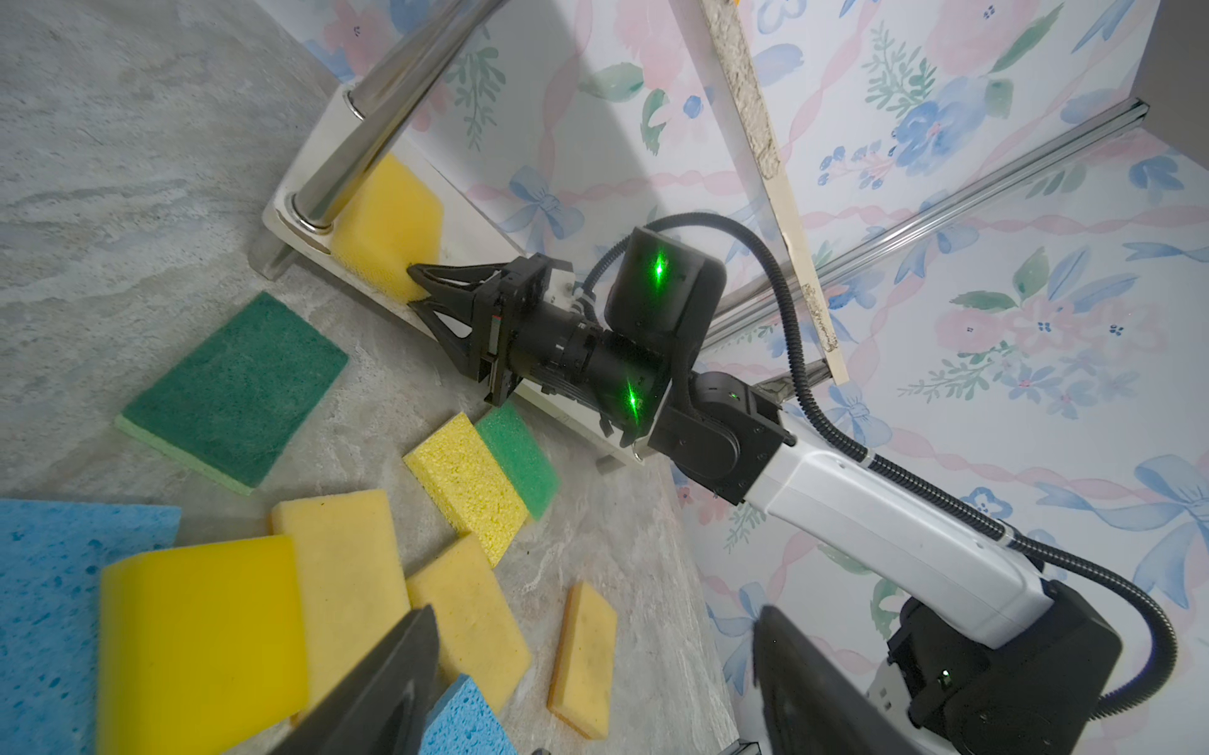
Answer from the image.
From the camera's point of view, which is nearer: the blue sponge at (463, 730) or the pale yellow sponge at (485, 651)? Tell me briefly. Should be the blue sponge.
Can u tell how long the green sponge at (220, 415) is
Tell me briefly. 11.5 cm.
